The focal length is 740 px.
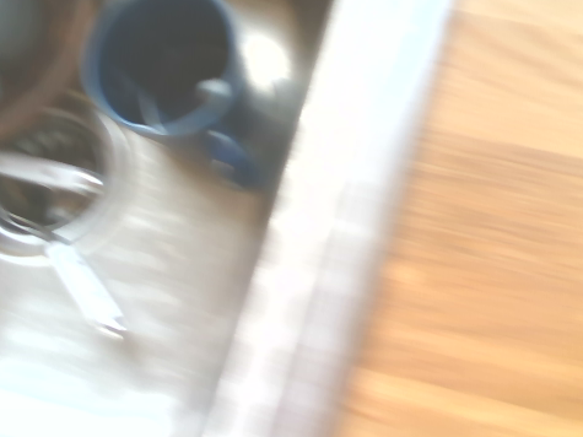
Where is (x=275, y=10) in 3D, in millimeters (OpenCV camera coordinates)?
(-11, -146, 516)

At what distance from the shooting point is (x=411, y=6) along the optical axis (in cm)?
29.6

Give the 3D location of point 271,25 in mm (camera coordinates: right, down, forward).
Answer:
(-14, -135, 516)

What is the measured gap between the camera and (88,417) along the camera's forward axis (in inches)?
20.10

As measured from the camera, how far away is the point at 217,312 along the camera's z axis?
51.3 cm

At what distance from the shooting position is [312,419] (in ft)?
0.944

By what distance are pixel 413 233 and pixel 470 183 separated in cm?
3.0

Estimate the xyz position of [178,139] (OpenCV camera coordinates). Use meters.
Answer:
(-0.069, -0.048, 0.454)

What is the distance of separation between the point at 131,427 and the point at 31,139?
8.35 inches

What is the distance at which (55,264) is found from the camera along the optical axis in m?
0.522

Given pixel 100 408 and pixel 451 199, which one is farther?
pixel 100 408

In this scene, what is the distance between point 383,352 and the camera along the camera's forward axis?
288 mm

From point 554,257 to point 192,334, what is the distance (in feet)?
0.946

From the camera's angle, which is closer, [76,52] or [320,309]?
[320,309]

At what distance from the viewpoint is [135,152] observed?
524mm

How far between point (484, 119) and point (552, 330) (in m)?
0.086

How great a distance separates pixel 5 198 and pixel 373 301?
1.113ft

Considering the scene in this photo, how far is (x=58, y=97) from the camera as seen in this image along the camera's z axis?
52.6 cm

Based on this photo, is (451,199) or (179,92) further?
(179,92)

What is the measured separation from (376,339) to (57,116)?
335 mm

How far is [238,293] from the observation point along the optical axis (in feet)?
1.680
